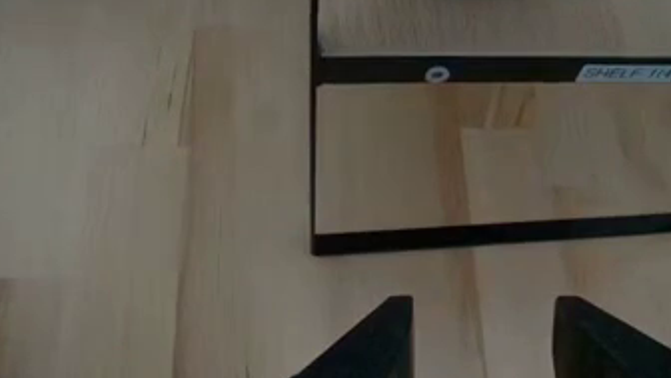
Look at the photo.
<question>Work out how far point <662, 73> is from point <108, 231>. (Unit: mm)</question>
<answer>246 mm.</answer>
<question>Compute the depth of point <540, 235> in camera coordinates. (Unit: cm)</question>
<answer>32.2 cm.</answer>
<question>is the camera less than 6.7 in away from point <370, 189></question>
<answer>No.</answer>
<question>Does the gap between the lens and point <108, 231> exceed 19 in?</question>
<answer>No.</answer>
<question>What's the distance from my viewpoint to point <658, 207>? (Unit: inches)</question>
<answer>13.2 in.</answer>
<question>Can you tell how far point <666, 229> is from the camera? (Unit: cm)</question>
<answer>32.6 cm.</answer>
